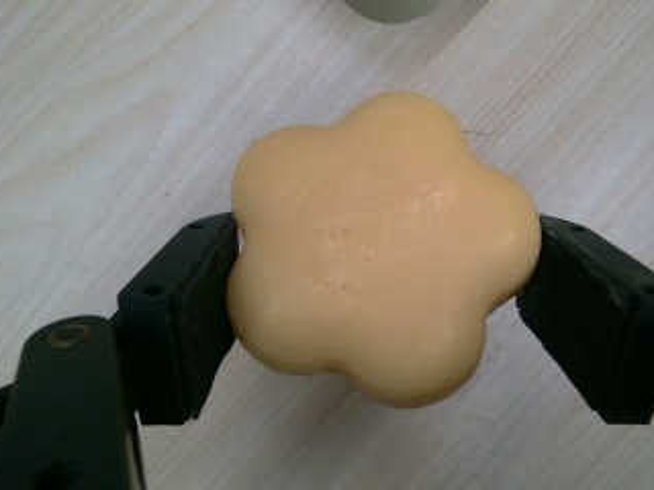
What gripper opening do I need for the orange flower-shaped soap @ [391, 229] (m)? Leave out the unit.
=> 0.056
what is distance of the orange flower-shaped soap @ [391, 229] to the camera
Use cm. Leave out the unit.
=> 7.9
